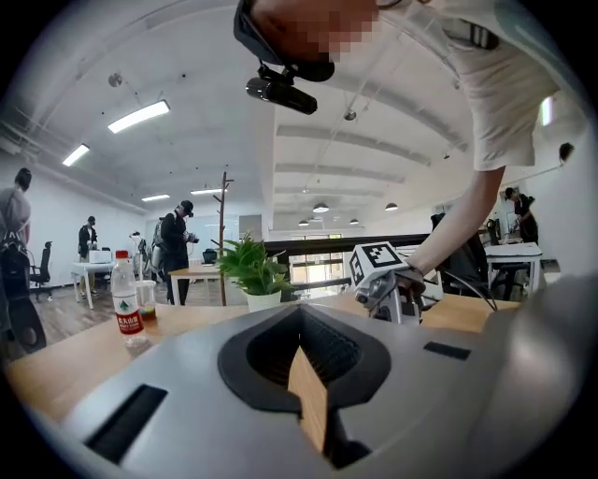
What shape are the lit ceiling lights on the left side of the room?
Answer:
Long, thin rectangles.
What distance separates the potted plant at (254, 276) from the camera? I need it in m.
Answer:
Approximately 0.36m.
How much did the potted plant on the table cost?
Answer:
The photo can't tell me what the plant cost.
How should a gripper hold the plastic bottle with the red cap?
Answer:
Gently around the middle, keeping it upright.
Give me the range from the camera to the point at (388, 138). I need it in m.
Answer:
Approximately 3.11m.
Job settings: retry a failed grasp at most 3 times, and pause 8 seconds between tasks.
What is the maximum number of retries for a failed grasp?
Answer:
A failed grasp may be retried at most 3 times.
